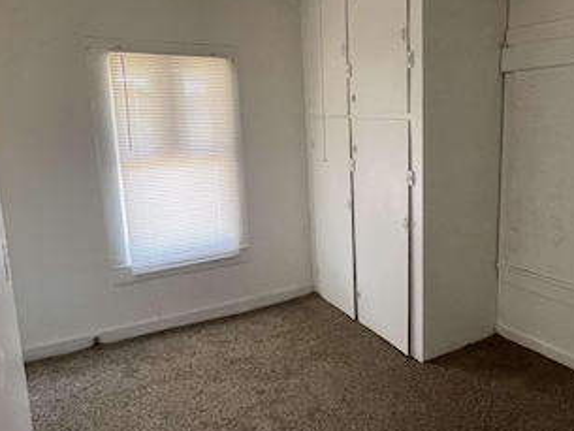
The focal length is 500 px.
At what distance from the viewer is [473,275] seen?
298cm

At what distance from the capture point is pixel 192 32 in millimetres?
3573

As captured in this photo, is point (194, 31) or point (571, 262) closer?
point (571, 262)

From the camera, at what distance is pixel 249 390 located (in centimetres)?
289

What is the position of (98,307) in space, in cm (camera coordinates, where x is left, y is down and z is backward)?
(115, 59, -366)

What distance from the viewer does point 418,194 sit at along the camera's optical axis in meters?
2.77

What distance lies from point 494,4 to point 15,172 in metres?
2.96

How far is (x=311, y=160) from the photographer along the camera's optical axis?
402 cm

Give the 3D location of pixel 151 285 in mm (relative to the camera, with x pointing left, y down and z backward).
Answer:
(862, 471, -3773)

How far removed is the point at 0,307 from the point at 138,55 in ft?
5.80

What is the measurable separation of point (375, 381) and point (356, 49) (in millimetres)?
2023

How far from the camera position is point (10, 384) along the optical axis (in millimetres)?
2425

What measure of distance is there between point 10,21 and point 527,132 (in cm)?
300

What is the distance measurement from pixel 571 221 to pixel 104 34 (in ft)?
9.84

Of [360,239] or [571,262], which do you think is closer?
[571,262]

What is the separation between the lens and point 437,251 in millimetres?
2839

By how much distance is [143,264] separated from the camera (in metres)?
3.72

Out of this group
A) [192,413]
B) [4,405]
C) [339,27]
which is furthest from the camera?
[339,27]

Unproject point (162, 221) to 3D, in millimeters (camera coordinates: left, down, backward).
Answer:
(782, 32, -3712)

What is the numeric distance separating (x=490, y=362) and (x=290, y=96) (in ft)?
7.84

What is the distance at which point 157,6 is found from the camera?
3474 mm

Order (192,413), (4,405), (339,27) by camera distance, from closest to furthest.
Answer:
(4,405) < (192,413) < (339,27)
